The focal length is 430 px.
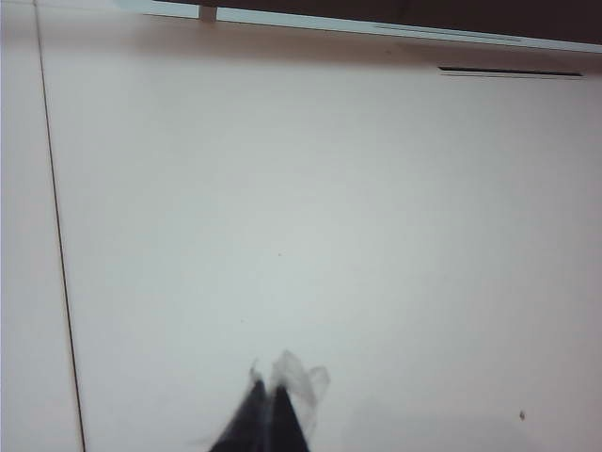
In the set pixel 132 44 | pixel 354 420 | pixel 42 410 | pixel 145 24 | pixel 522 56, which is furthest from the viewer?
pixel 522 56

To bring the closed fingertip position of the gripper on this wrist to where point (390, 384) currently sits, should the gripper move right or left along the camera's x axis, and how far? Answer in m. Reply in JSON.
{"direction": "right", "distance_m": 0.053}

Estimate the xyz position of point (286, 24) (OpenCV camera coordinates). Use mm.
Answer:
(-34, -301, 638)

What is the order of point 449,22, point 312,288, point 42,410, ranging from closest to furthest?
point 42,410 < point 312,288 < point 449,22

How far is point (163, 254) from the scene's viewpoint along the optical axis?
261mm

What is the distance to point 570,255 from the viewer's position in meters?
0.357

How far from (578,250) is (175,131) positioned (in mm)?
357

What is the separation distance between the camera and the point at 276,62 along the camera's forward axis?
1.746 ft

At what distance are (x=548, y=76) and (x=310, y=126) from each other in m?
0.562

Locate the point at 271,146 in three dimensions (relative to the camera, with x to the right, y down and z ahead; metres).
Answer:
(-0.034, -0.072, 0.382)

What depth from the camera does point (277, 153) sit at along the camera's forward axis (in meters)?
0.375

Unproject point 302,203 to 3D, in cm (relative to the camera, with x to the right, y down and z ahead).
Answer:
(-0.5, -1.8, 33.0)

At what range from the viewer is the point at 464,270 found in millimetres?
312

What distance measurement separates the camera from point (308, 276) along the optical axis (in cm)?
27.4

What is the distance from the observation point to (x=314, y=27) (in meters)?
0.662

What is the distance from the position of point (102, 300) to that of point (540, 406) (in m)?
0.246

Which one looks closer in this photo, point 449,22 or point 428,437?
point 428,437

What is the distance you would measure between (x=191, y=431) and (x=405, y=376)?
0.114 meters

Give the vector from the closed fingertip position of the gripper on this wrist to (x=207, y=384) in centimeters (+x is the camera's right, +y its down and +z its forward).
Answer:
(-4.0, 3.8, 11.2)

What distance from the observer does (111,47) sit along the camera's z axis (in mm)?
461

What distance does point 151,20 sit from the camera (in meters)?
0.546

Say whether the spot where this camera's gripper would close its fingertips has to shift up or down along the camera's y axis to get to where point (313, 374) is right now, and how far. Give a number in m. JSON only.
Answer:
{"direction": "down", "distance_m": 0.039}

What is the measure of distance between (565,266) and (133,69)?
1.434ft

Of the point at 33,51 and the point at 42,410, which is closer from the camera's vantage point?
the point at 42,410

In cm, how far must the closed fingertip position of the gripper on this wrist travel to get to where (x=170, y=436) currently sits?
11.6

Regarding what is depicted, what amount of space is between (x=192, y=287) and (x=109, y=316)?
0.148 ft

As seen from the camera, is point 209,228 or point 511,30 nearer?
point 209,228
